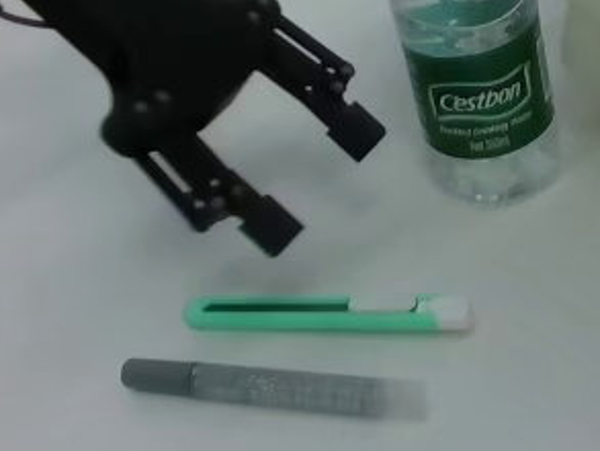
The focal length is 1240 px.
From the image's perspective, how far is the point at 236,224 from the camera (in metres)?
0.59

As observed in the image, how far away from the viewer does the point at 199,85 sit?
1.527 feet

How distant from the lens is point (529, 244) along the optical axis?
1.716ft

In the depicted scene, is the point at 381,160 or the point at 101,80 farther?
the point at 101,80

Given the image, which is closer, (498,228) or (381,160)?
(498,228)

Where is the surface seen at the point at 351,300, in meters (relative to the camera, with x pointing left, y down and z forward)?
(-0.021, 0.031, 0.518)

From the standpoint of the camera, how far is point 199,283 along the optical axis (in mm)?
563

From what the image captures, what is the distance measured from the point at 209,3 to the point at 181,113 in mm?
45

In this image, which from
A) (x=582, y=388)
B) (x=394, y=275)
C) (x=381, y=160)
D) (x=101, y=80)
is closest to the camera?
(x=582, y=388)

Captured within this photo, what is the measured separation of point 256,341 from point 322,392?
56 mm

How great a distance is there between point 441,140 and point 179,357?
145mm

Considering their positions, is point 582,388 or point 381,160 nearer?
point 582,388

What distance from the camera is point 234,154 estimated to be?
63.6cm

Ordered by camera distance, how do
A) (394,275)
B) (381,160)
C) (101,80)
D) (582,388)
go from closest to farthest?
(582,388)
(394,275)
(381,160)
(101,80)

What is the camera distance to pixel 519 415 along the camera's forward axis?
0.45 m

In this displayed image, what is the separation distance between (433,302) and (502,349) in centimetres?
3.6

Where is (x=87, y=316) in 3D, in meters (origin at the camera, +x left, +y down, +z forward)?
(0.095, 0.041, 0.566)

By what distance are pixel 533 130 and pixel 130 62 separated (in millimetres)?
176

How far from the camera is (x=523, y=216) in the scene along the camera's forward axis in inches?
21.23

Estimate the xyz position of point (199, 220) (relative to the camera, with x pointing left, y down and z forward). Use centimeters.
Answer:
(3.8, -0.2, 47.9)

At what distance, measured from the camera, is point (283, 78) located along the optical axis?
19.56 inches

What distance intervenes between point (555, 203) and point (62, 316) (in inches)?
8.94

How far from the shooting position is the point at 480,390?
18.44 inches
